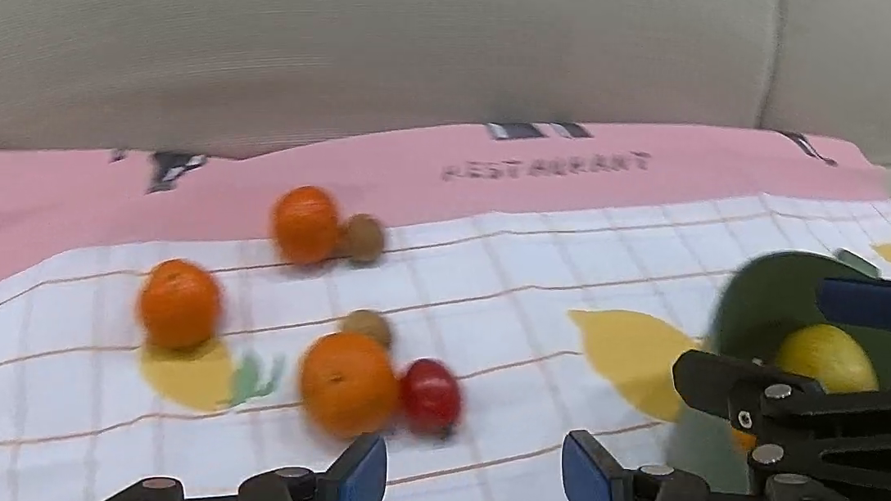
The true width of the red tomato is 2.9 centimeters.
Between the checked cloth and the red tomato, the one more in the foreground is the red tomato.
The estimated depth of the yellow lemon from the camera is 28.0 centimeters.
